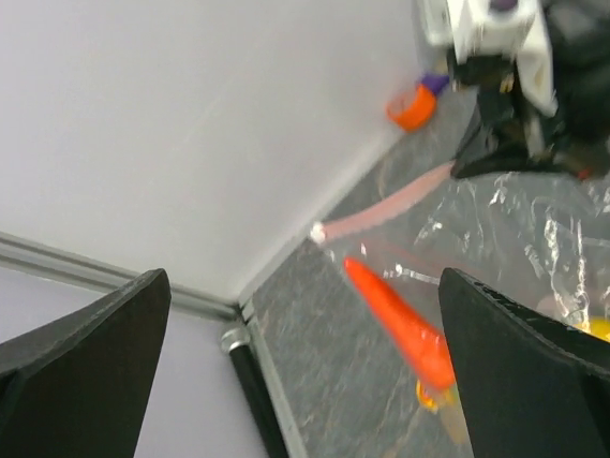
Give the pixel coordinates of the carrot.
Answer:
(401,323)

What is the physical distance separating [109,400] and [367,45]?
56.5 cm

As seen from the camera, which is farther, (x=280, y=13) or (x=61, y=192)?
(x=61, y=192)

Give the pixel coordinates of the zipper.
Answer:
[386, 208]

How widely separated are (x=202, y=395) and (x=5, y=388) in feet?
2.06

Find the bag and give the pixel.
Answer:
[536,232]

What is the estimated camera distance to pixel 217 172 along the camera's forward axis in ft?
2.06

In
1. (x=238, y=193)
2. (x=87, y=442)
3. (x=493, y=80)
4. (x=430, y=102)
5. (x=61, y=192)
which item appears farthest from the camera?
(x=238, y=193)

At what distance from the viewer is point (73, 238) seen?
614 mm

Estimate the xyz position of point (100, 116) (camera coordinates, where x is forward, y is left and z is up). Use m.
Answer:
(0.525, 0.232, 0.128)

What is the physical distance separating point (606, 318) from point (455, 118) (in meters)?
0.30

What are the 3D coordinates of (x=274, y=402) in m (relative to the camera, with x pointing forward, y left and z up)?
(0.666, 0.043, -0.248)

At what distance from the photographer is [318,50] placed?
0.57m

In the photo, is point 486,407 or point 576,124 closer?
point 486,407

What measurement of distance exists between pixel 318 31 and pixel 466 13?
0.42 m

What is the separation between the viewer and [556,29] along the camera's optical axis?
22.3cm

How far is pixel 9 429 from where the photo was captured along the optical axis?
6.9cm

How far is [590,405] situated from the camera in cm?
7.0

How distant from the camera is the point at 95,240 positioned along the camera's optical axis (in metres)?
0.63

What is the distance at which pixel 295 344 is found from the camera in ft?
2.17
